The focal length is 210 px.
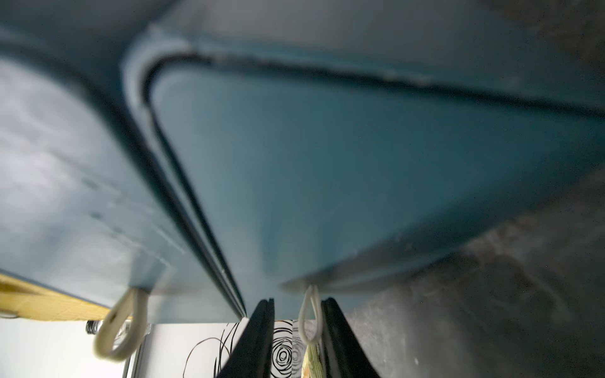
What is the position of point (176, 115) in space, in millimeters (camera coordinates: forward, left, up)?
(36, 21, 12)

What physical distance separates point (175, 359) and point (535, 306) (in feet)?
2.323

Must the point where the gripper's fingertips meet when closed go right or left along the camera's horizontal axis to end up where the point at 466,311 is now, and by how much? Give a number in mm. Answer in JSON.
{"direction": "right", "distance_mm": 50}

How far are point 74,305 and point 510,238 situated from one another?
20.0cm

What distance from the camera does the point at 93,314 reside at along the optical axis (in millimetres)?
142

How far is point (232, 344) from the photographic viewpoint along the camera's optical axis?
55.3 centimetres

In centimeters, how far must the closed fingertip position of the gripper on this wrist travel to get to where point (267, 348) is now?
2.0

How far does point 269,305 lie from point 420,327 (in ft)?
0.192

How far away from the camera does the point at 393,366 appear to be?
93 mm

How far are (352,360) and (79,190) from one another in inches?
3.05

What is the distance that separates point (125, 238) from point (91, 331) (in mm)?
622

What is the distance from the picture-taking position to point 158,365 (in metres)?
0.521

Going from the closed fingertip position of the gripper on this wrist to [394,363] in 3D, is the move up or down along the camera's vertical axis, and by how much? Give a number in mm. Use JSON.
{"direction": "down", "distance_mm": 21}

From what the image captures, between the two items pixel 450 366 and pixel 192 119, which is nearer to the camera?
pixel 192 119

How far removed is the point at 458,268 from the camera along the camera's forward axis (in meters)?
0.067

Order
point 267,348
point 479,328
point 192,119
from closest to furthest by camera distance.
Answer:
point 192,119
point 479,328
point 267,348

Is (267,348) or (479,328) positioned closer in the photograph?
(479,328)

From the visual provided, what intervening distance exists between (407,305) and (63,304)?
18.1 cm

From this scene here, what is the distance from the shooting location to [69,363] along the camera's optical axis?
50.3 centimetres

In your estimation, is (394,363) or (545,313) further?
(394,363)

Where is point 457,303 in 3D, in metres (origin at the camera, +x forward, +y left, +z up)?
(0.066, -0.050, -0.034)

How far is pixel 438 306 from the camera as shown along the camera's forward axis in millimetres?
72

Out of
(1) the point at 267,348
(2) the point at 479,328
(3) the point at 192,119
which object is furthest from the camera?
(1) the point at 267,348

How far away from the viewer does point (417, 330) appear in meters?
0.081

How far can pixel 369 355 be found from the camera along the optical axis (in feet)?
0.371

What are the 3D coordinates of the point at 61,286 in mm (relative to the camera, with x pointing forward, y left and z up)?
(87, 97, -38)

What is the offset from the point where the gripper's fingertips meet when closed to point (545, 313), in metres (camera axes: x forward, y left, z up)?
(-0.049, -0.054, 0.025)
